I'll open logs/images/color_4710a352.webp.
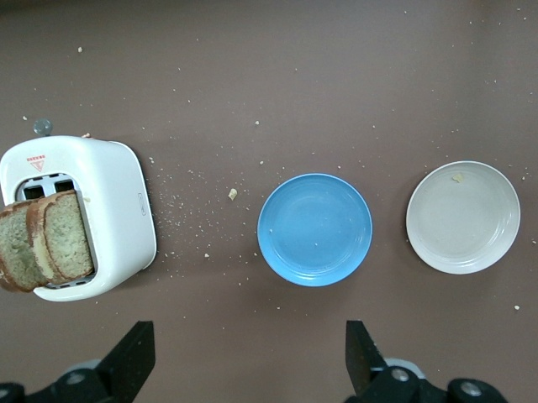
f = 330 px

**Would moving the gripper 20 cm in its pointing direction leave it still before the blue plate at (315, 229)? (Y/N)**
Y

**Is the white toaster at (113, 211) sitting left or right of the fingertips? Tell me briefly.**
Hmm, left.

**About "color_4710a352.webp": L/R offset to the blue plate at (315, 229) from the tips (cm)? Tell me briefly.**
Roughly 8.7 cm right for the blue plate at (315, 229).

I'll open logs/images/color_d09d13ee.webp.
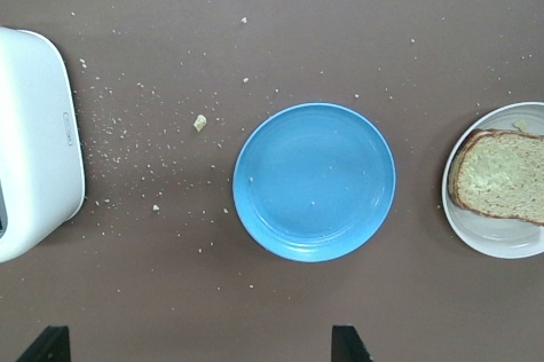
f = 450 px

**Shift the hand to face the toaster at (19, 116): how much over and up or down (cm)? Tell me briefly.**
Shift 17.6 cm left and 8.7 cm up.

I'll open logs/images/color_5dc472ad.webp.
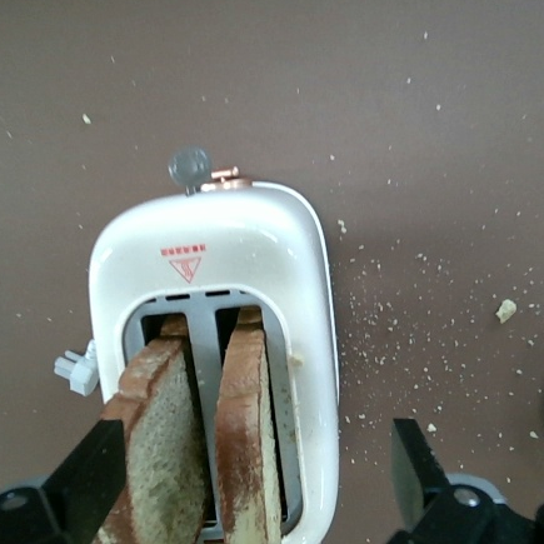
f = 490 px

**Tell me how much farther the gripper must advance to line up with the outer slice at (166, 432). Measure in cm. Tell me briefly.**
7.1 cm forward.

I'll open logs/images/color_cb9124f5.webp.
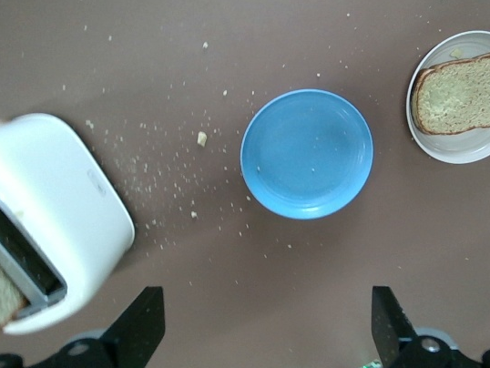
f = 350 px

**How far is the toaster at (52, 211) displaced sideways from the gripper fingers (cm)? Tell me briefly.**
24.7 cm left, more or less.

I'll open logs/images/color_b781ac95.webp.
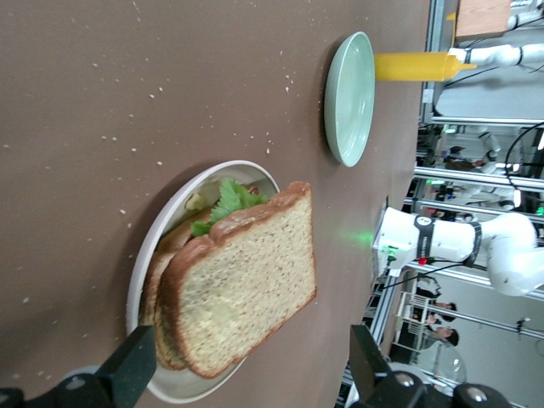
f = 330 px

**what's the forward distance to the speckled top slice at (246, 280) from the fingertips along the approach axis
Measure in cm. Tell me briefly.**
Still 8.4 cm.

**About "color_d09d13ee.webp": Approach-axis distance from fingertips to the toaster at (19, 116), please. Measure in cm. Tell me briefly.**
Around 23.5 cm forward.

